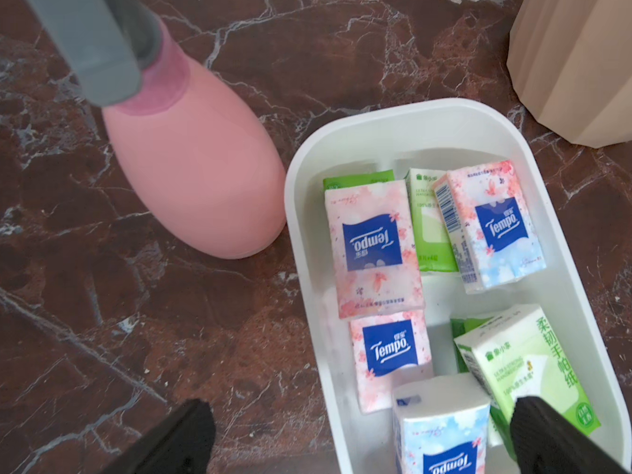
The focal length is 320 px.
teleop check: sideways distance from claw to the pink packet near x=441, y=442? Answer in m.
0.045 m right.
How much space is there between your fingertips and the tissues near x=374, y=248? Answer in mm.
104 mm.
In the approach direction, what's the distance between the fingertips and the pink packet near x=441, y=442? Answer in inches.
1.8 in.
